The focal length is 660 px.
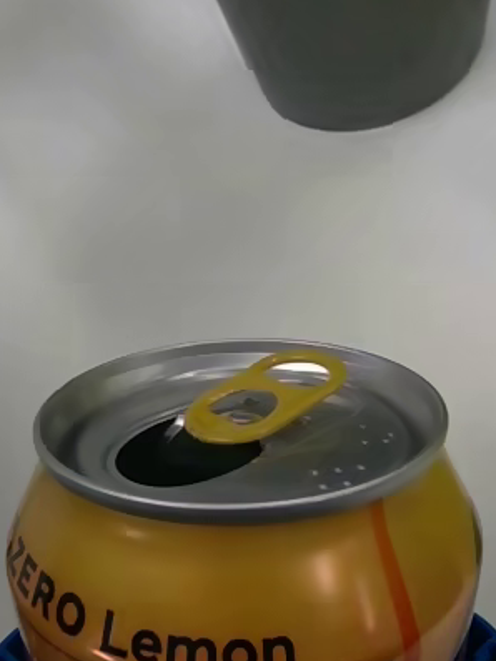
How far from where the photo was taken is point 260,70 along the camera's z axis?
44.4cm

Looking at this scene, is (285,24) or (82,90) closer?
(285,24)

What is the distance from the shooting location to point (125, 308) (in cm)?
43.1

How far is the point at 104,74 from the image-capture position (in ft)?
1.888

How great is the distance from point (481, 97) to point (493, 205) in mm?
88

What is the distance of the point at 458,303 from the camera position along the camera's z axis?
0.356 meters

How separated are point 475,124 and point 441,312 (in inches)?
5.36

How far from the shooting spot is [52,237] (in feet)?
1.604

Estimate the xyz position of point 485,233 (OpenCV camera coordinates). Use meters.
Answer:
(0.134, -0.054, 0.374)

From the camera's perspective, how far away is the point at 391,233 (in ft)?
1.294

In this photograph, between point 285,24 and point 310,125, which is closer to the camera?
point 285,24

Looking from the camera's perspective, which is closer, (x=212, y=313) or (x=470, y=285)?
(x=470, y=285)

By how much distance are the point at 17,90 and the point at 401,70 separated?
363 millimetres

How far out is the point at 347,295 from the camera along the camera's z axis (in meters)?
0.382

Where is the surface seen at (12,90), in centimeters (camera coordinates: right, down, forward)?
(-21.1, -21.3, 60.6)

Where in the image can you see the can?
(243,590)

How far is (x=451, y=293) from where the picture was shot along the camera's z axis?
0.361m

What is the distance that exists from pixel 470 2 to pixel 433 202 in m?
0.116
